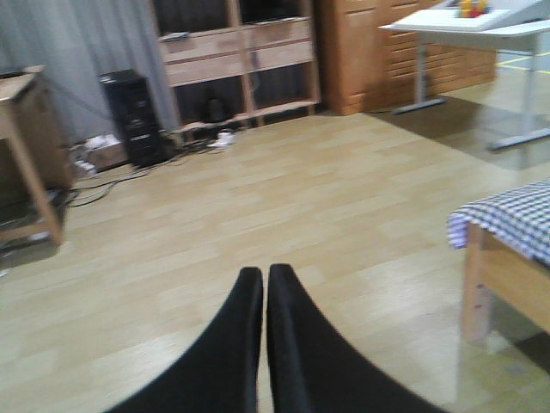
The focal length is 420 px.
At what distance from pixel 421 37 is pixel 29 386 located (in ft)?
10.01

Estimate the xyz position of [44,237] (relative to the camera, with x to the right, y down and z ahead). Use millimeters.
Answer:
(-1134, 252, 2208)

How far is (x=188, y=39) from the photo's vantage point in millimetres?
3035

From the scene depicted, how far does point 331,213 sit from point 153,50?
7.040ft

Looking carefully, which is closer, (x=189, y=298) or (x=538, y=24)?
(x=189, y=298)

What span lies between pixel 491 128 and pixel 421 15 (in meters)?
0.90

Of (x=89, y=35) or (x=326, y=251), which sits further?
(x=89, y=35)

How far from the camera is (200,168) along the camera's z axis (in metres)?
2.83

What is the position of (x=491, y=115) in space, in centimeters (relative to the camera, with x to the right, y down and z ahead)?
(160.1, -51.7, 303.5)

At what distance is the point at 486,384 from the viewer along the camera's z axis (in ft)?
3.70

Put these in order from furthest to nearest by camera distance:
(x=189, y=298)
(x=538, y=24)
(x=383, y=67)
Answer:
(x=383, y=67)
(x=538, y=24)
(x=189, y=298)

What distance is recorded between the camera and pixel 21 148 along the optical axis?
190.0 cm

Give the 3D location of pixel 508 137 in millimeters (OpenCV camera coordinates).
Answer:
(1503, -319, 2650)

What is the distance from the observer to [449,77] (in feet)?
12.16

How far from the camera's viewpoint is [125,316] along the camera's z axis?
1563mm

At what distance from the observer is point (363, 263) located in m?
1.67

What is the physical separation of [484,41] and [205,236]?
187.3cm

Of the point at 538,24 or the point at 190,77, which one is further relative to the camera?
the point at 190,77

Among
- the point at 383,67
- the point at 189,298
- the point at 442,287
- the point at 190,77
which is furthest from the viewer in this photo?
the point at 383,67

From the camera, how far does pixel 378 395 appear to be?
6.1 centimetres

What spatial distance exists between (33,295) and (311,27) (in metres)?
2.61

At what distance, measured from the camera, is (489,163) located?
2.35m

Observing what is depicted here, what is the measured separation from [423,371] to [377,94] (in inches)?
106.06
